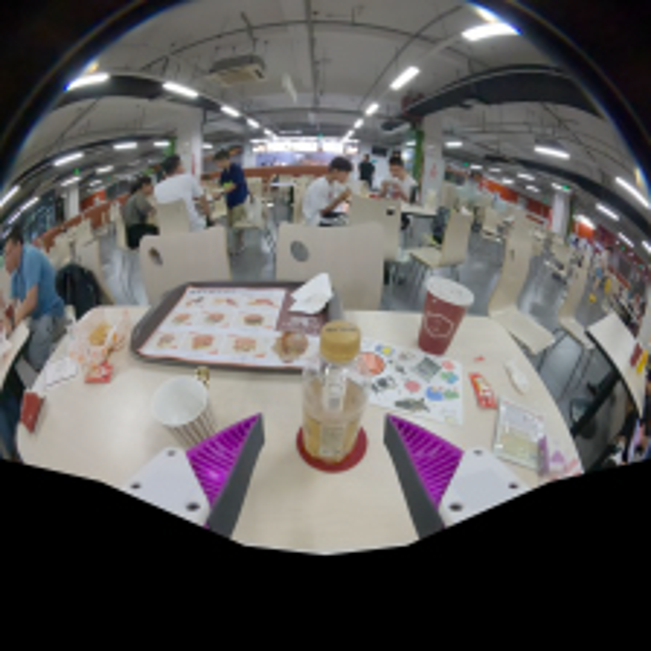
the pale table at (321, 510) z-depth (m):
0.22
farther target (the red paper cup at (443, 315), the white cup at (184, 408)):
red paper cup
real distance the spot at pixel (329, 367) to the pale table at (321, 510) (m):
0.17
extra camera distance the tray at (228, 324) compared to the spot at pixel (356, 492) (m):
0.24
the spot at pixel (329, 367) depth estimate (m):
0.19
